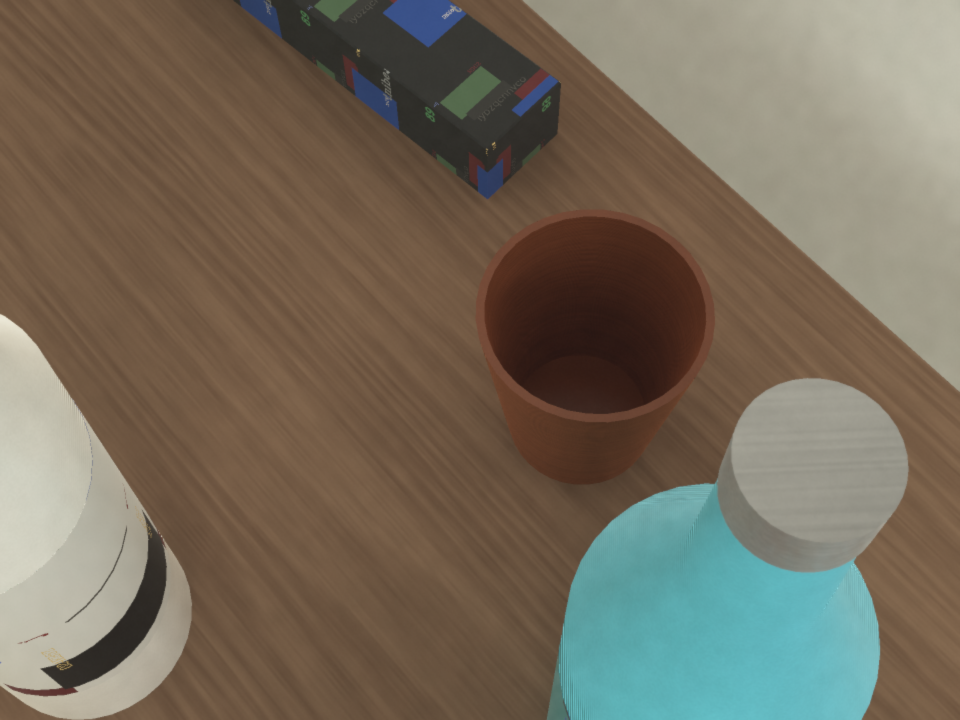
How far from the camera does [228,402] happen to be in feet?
1.902

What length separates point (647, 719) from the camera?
0.327m

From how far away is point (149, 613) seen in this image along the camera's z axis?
19.13 inches

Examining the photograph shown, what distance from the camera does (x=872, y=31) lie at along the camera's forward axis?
697 mm

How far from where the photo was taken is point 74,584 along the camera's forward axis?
41.9cm

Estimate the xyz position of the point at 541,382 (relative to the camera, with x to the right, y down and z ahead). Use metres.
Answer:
(0.025, 0.009, 0.578)

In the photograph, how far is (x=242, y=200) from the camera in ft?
2.034

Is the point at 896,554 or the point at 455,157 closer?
the point at 896,554

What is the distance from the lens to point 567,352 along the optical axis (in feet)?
1.905

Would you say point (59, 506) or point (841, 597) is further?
point (59, 506)

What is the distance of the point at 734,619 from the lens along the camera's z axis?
0.946ft

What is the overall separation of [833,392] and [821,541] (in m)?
0.027

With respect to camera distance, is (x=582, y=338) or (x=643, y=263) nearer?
(x=643, y=263)

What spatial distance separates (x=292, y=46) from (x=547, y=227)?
0.204 m

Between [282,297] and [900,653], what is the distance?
0.281 meters

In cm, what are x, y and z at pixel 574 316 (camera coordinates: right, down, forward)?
(3.7, -1.7, 56.0)

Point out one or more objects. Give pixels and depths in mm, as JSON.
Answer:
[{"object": "cup", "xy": [592, 338], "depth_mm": 572}]

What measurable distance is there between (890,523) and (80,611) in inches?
11.96
